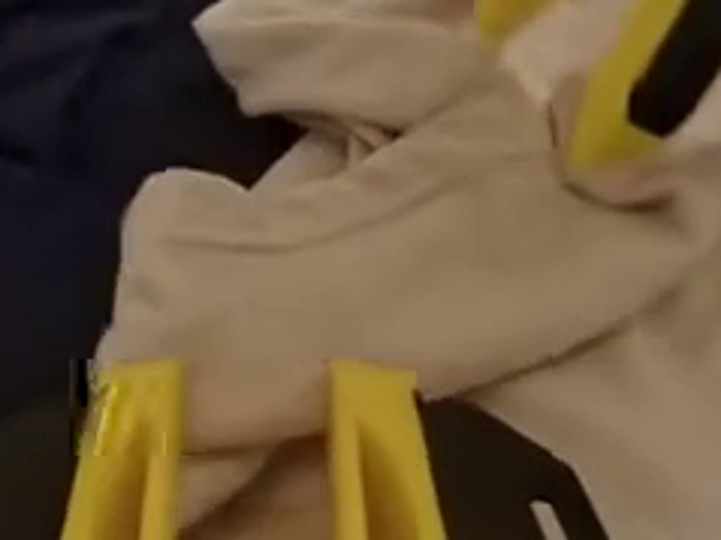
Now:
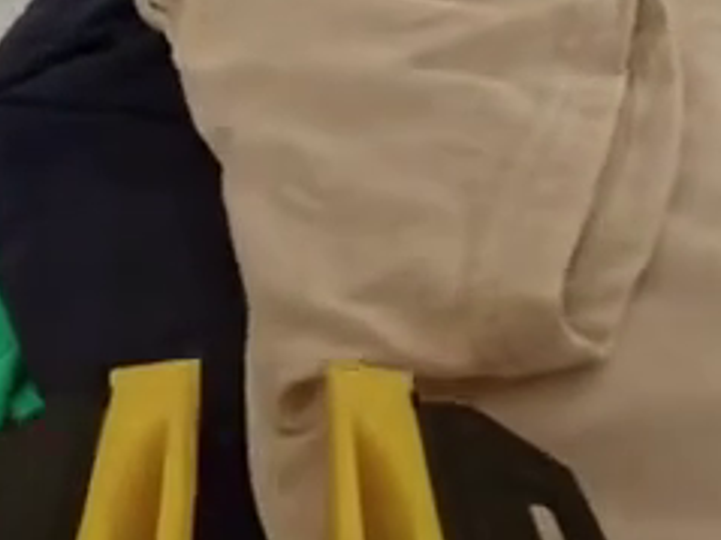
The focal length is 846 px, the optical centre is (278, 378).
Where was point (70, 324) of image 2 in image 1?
out of view
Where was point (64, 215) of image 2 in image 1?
out of view
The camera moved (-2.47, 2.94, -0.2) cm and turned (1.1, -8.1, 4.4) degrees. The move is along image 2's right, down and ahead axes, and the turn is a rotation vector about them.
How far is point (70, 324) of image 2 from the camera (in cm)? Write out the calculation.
Match in image 1: out of view, so can't triangulate
Depth ≈ 28.8 cm
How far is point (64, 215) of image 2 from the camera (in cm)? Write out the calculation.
Match in image 1: out of view, so can't triangulate
Depth ≈ 33.2 cm
